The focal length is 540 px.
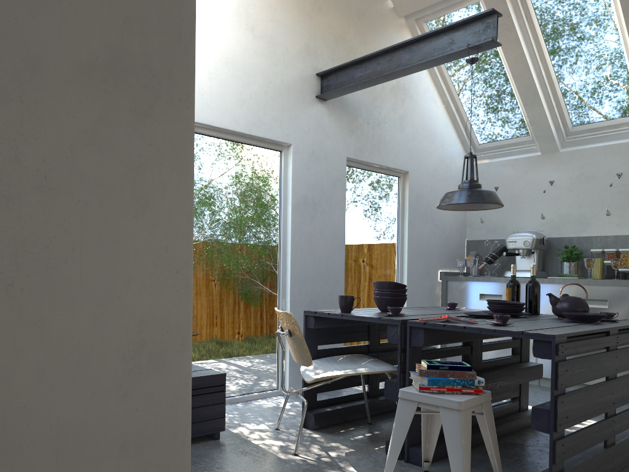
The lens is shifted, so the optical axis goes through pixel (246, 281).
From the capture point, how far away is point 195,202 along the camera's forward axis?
4.04 meters

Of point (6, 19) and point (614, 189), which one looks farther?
point (614, 189)

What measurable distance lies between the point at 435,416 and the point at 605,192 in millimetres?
3835

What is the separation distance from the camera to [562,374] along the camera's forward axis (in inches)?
95.1

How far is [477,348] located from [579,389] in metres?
0.90

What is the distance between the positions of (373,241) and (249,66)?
2.11m

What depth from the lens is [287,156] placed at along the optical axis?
457cm

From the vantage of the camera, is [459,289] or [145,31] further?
[459,289]

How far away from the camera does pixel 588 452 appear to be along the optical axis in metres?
2.90

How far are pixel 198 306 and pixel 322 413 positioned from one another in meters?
1.20

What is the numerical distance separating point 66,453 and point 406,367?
202 cm

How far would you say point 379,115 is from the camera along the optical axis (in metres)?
5.26

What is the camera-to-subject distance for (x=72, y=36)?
152cm

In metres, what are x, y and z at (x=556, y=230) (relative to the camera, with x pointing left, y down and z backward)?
(-3.20, -0.54, -5.57)

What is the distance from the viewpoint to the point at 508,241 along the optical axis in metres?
5.55

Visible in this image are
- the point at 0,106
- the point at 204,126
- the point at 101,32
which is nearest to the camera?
the point at 0,106

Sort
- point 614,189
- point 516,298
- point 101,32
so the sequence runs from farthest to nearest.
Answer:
point 614,189 > point 516,298 > point 101,32

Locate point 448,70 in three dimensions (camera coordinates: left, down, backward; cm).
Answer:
(-217, -226, -576)

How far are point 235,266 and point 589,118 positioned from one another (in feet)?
12.8

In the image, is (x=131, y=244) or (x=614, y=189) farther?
(x=614, y=189)

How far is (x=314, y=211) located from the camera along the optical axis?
4.72 metres

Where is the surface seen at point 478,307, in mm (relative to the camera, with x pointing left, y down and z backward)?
(-2423, 270, -5648)

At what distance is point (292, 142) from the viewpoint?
4529mm
